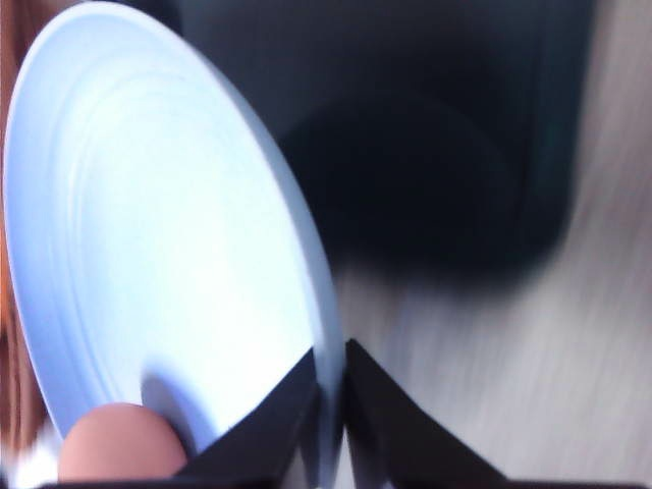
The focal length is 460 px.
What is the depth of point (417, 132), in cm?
16.1
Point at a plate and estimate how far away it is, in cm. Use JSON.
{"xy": [173, 284], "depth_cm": 17.7}
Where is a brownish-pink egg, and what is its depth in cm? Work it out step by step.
Location: (120, 442)
Edges: (63, 443), (178, 439)
Apparent span = sqrt((178 - 63)**2 + (443 - 439)**2) = 115 px
True span ~ 4.5 cm
Depth = focal length * true span / apparent span = 460 * 4.5 / 115 = 18.0 cm
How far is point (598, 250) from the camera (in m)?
0.136
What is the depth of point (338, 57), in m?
0.178
